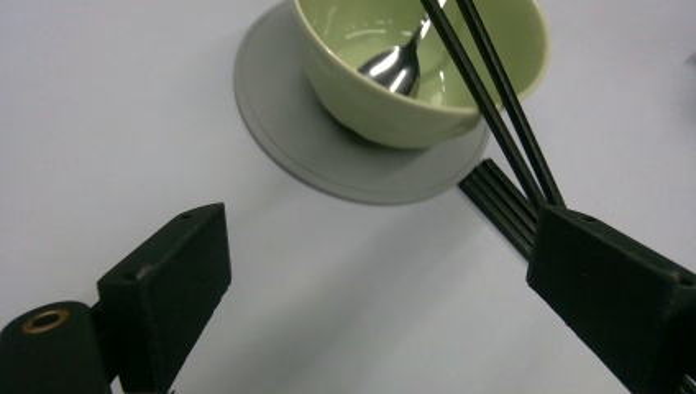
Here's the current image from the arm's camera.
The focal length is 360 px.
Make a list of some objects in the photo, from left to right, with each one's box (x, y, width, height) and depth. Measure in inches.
- gray round coaster: [235, 2, 254, 203]; 7.7 in
- light green bowl: [294, 0, 254, 148]; 8.0 in
- metal spoon: [358, 16, 72, 79]; 7.1 in

